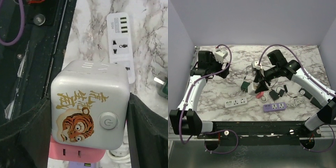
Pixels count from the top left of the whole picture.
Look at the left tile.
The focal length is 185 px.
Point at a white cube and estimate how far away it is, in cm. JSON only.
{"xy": [90, 86], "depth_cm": 12.7}
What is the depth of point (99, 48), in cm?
42.1
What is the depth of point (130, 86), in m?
0.39
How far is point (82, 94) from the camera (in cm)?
12.9
